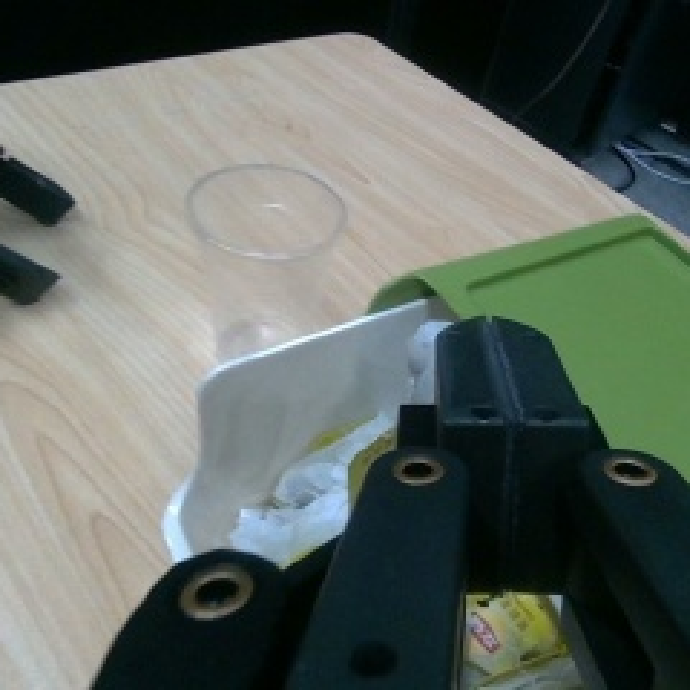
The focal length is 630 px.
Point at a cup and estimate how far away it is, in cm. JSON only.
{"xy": [265, 211], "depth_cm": 31.7}
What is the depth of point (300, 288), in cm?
28.2
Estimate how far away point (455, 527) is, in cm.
6.3
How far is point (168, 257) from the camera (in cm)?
38.1
